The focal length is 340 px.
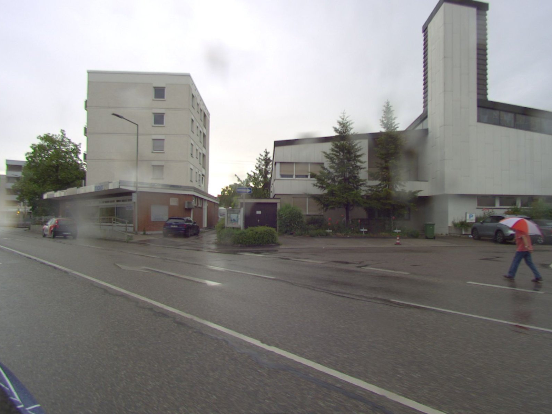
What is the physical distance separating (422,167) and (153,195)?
22.3 meters

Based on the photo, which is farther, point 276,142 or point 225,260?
point 276,142

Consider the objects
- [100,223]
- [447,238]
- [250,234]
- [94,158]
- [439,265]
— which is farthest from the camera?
[94,158]

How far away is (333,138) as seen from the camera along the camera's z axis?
2761 cm

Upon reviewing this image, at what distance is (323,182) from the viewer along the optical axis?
23861 millimetres

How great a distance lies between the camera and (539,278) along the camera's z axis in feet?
28.4

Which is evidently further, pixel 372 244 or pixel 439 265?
pixel 372 244

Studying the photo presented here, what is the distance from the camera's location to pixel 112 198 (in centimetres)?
2978

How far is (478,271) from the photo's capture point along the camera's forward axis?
1007 cm

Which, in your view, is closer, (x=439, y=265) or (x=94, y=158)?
(x=439, y=265)

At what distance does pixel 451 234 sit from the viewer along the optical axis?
25575mm

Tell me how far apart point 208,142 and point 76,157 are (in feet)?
68.3

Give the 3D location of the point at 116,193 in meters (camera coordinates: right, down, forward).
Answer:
(-13.13, -1.12, 28.52)

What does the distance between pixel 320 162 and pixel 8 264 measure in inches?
840

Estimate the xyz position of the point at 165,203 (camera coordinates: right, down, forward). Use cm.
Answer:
(-906, -31, 2824)

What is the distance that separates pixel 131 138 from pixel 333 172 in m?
23.3

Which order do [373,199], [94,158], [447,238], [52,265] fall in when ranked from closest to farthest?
[52,265], [447,238], [373,199], [94,158]

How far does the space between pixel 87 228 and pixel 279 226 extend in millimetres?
16505

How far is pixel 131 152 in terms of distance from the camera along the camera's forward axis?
36750 millimetres

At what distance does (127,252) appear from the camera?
49.2 feet

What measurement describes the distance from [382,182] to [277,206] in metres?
8.86

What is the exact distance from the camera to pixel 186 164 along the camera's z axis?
37.0 m

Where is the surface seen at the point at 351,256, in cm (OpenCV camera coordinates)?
(289, 186, 1321)
